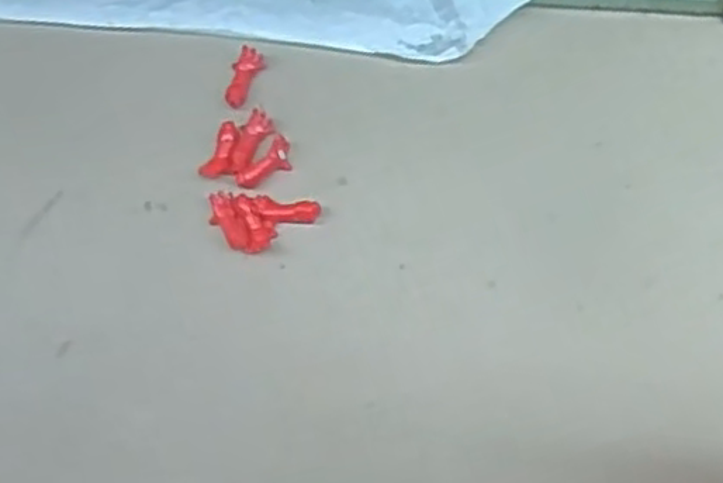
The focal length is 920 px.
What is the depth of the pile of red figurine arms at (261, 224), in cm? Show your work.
Endpoints: (208, 202), (321, 211)
Physical size ≈ 3.9 cm
Apparent size = √((321 − 208)² + (211 − 202)²) = 113 px
Distance from the camera = focal length × physical size ÷ apparent size = 920 × 3.9 ÷ 113 = 31.8 cm
